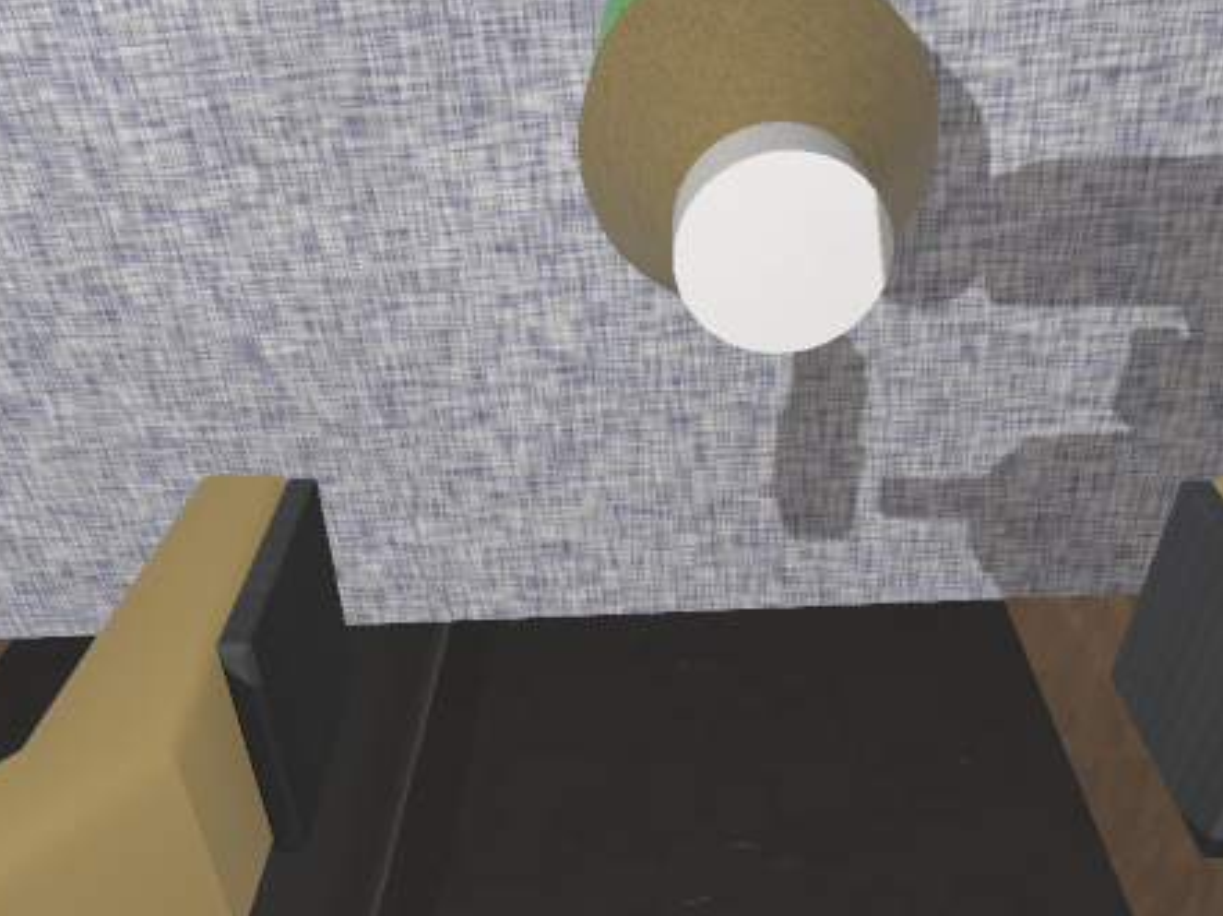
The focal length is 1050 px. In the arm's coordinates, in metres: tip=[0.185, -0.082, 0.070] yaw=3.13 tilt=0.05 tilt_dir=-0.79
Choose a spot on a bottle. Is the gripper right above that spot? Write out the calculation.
Bottle: at (737, 67)
Going straight down, the gripper lands at: (709, 265)
Offset right in the image ≈ 0.005 m
Offset up in the image ≈ 0.020 m
Image right, in the arm's axes = (cos(yaw), sin(yaw)) = (cos(3.13), sin(3.13)) = (-1.000, 0.012)
Image up, in the arm's axes = (-sin(yaw), cos(yaw)) = (-0.012, -1.000)
Move = offset right × image right + offset up × image up = 0.005 × (-1.000, 0.012) + 0.020 × (-0.012, -1.000) = (-0.005, -0.020) m
Goal = tip + move = (0.185, -0.082) + (-0.005, -0.020) = (0.180, -0.102) m
Distance to move = √((-0.005)² + (-0.020)²) = 0.021 m
Lined up (within 0.02 m)? 0.021 ≥ 0.02, so no
